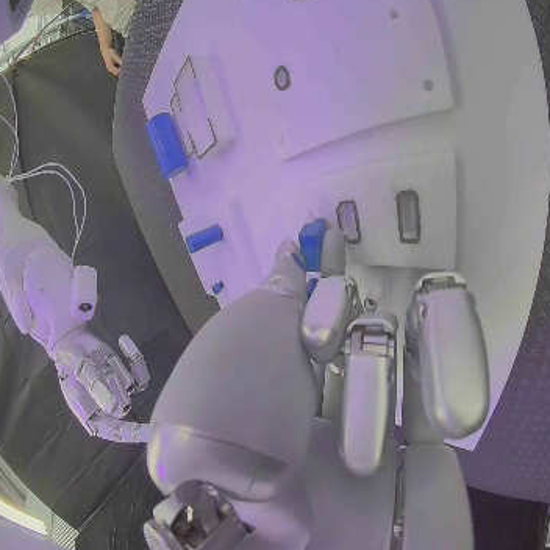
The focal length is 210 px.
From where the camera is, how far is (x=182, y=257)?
40.1 centimetres

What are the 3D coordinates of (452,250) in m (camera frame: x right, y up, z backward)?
(0.090, 0.012, -0.085)

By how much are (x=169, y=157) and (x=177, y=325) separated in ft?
3.31

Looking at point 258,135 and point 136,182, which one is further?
point 136,182

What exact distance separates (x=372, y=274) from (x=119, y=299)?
1093mm

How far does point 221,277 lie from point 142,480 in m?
1.14

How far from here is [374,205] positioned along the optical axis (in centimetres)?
10.8

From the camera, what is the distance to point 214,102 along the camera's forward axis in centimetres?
14.7

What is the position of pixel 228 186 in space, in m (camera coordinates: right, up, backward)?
(-0.045, 0.069, -0.197)

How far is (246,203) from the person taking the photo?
0.19 meters

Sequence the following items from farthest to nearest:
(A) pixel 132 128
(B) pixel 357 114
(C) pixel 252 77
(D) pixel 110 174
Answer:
(D) pixel 110 174 → (A) pixel 132 128 → (C) pixel 252 77 → (B) pixel 357 114

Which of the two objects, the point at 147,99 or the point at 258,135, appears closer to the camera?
the point at 258,135

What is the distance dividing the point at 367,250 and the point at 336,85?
0.258 feet

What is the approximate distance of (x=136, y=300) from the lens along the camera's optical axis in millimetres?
919

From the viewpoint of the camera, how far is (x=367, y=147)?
102 mm

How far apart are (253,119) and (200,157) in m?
0.06

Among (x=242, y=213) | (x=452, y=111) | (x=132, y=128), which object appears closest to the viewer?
(x=452, y=111)

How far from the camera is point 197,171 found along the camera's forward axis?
223 millimetres

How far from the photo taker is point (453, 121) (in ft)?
0.22

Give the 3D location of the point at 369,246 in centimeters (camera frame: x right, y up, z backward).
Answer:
(5.7, 1.5, -12.1)

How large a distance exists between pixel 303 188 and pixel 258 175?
0.152 feet

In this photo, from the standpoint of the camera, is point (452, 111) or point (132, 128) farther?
point (132, 128)

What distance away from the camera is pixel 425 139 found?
79mm
